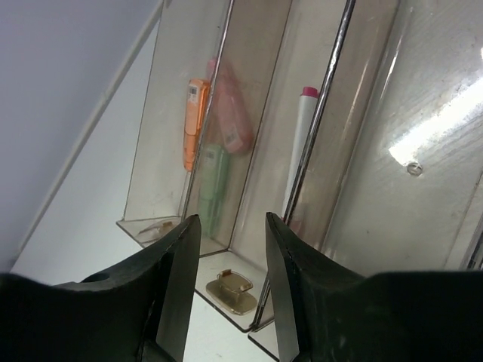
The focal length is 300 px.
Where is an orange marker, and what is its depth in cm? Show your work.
Location: (198, 87)
Endpoints: (184, 165), (200, 79)
Span in pixels = sqrt((200 - 184)^2 + (165 - 79)^2) = 87 px
Physical span ≈ 8.1 cm
Distance = focal length * physical span / span in pixels = 300 * 8.1 / 87 = 27.9 cm
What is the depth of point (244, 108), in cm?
24.2
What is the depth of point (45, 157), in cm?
50.1
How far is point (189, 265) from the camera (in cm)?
11.3
